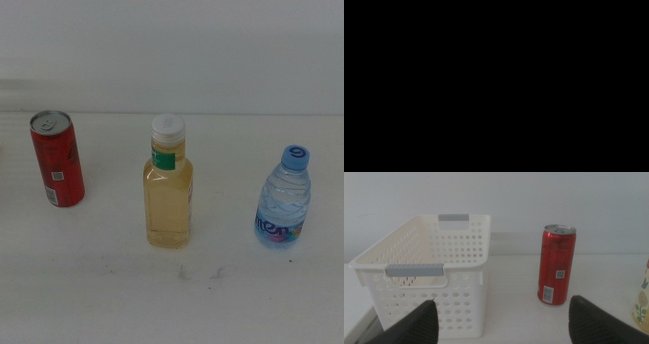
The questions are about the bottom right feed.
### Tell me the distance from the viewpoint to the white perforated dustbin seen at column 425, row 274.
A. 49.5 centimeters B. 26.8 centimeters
B. 26.8 centimeters

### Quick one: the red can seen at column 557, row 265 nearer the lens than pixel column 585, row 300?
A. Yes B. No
B. No

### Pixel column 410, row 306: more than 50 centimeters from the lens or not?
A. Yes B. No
B. No

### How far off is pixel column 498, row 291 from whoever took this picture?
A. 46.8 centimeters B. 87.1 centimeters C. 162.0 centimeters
A. 46.8 centimeters

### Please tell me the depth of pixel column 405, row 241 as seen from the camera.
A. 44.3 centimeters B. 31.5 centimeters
A. 44.3 centimeters

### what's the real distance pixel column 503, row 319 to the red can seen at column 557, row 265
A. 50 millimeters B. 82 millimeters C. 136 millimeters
C. 136 millimeters

